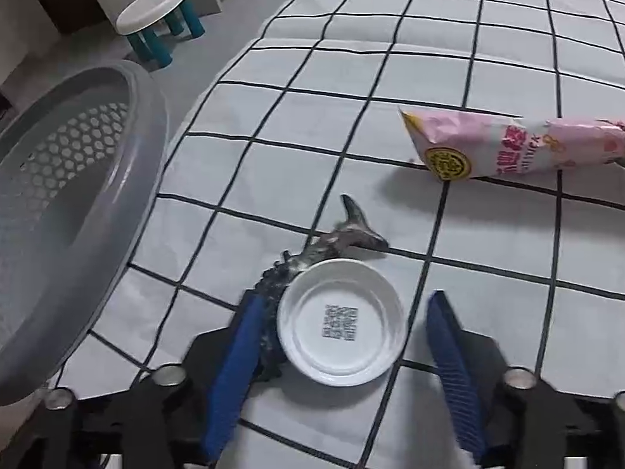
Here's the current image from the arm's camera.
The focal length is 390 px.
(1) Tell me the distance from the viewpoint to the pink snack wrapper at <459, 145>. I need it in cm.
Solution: Roughly 13.2 cm.
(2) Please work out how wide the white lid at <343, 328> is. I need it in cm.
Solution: Roughly 3.9 cm.
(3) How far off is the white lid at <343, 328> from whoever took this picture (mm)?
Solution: Roughly 122 mm.
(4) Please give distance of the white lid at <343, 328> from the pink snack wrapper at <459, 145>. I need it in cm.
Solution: Roughly 7.4 cm.
